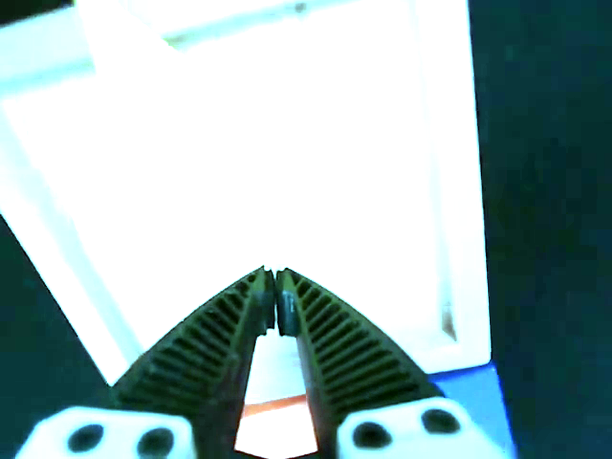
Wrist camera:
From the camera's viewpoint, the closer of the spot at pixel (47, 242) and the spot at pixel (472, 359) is the spot at pixel (47, 242).
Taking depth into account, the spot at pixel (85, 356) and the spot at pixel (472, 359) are 13.0 cm apart.
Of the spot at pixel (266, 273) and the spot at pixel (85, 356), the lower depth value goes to the spot at pixel (266, 273).
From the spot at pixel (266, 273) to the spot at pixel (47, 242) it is 6.2 cm.
